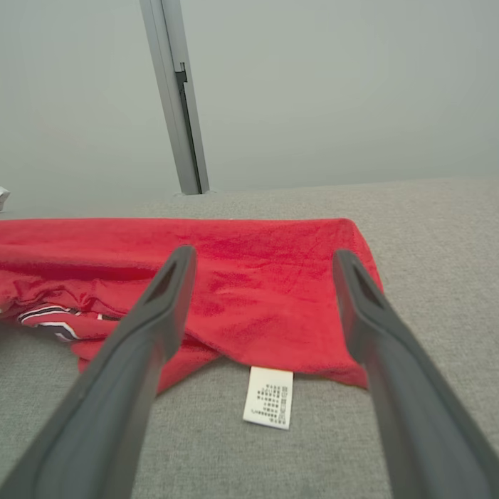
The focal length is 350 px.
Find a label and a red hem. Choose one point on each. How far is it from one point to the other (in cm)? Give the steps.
Label: pixel (270, 396), depth ~ 19.5 cm
Red hem: pixel (270, 272), depth ~ 25.8 cm
Offset across the image ~ 6.4 cm
Depth offset = 25.8 - 19.5 = 6.3 cm
Distance = sqrt(offset across the image**2 + depth offset**2) = sqrt(6.4**2 + 6.3**2) = 9.0 cm
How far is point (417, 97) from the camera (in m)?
0.67
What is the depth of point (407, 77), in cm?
64.7
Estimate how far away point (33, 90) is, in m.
0.67
